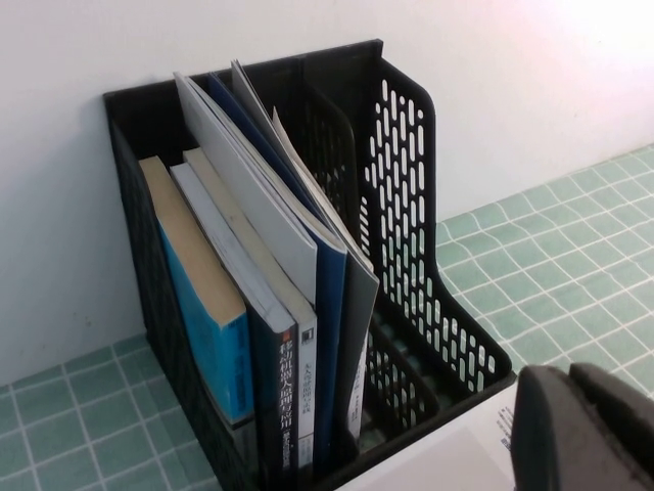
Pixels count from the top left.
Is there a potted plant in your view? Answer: No, there isn't one.
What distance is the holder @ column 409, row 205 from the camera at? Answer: It's about 58.7cm away.
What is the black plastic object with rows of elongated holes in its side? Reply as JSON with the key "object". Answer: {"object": "file holder"}
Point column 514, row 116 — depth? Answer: It's about 75.5cm away.
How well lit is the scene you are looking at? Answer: The scene is brightly lit, with the pale wall looking a little washed out toward the right.
